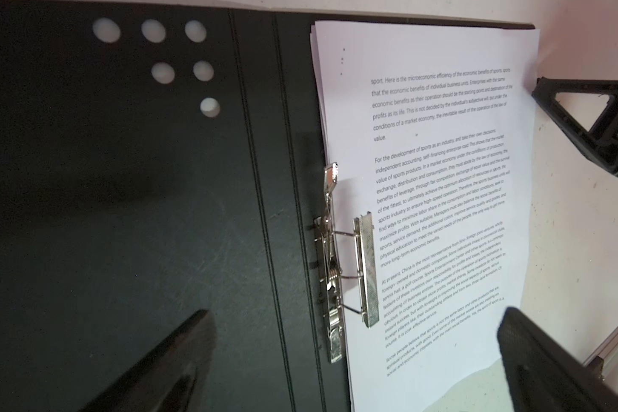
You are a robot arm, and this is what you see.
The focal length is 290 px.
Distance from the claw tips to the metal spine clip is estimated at eight centimetres.
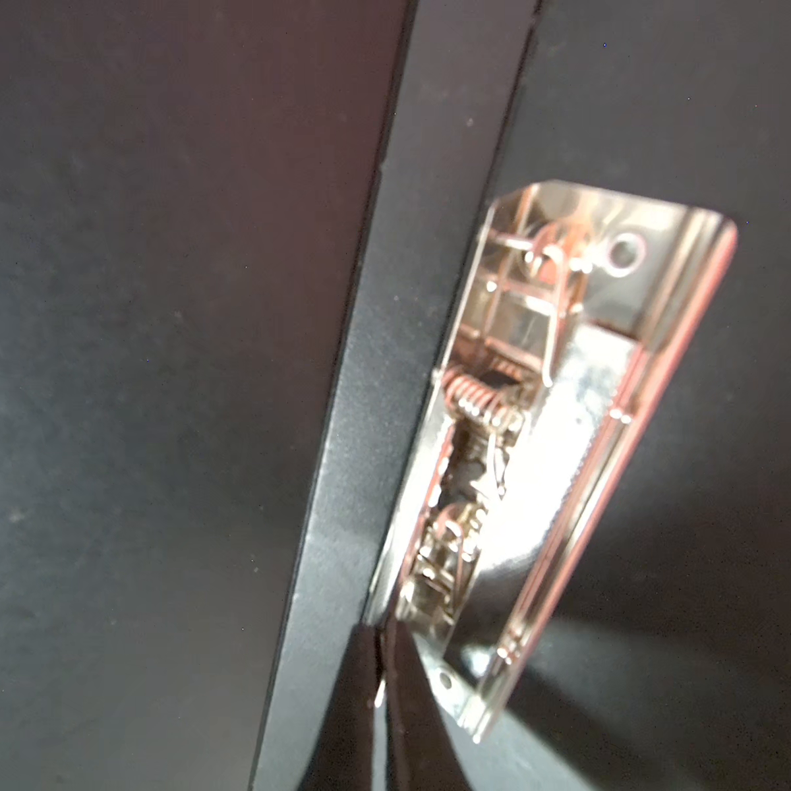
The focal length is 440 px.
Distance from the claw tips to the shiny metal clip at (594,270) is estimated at eight centimetres.
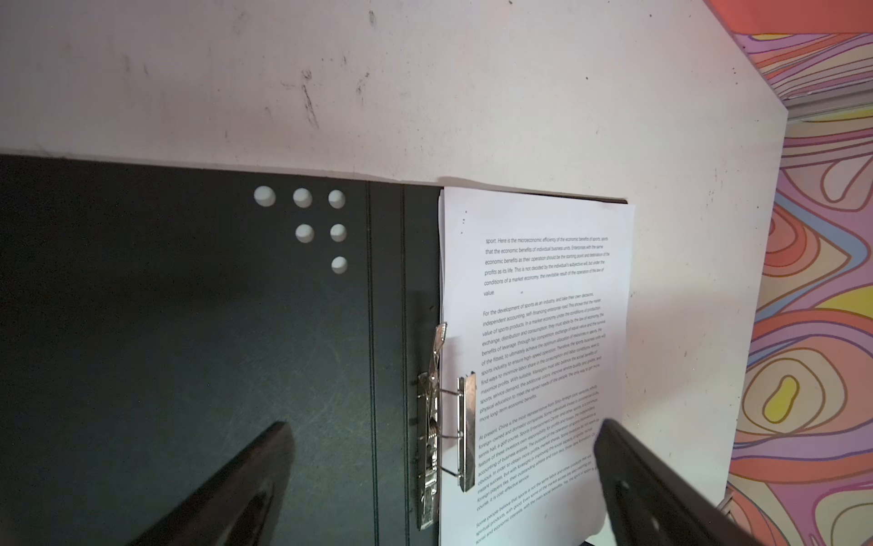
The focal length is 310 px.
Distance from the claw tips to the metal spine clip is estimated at ten centimetres.
